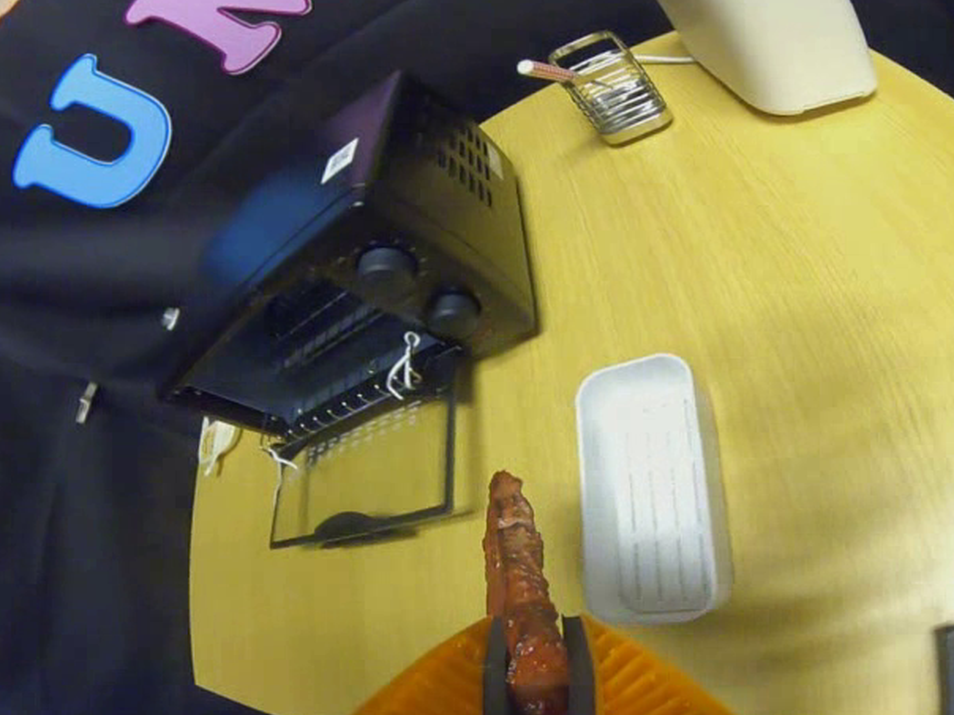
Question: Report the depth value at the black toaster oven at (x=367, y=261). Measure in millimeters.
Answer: The black toaster oven at (x=367, y=261) sits about 285 mm away.

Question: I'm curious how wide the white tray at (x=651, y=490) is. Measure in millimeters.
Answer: 79 mm or so.

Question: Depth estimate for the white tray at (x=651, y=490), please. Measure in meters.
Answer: I'd say 0.286 m.

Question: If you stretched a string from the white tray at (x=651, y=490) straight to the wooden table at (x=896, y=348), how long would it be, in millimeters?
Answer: I get 181 mm.

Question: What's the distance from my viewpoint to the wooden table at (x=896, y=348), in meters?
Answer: Depth: 0.252 m.

